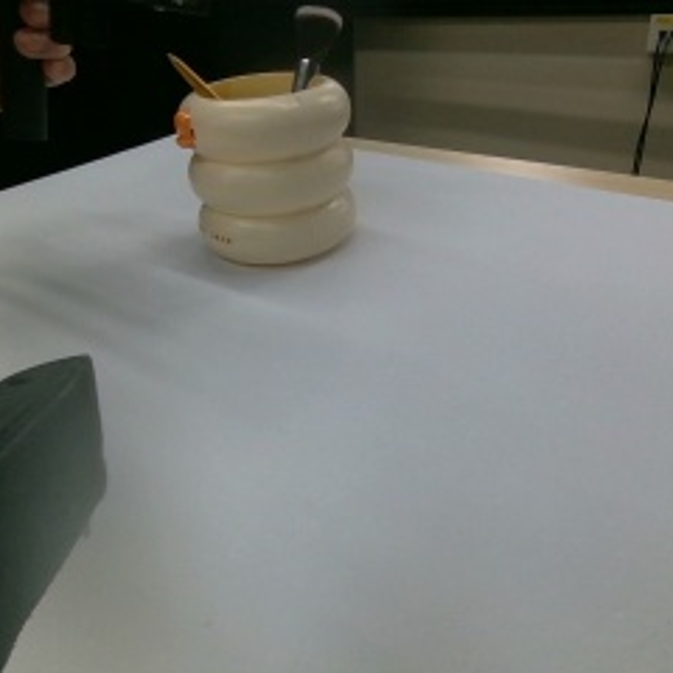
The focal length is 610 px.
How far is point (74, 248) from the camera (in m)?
0.431
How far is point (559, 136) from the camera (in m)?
1.489
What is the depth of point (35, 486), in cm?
6.8
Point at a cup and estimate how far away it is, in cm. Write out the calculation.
Location: (273, 158)
Endpoints: (189, 172), (351, 164)
Span in pixels = sqrt((351 - 189)**2 + (172 - 164)**2) = 162 px
Real span ~ 9.7 cm
Distance from the camera = focal length * real span / span in pixels = 610 * 9.7 / 162 = 36.5 cm
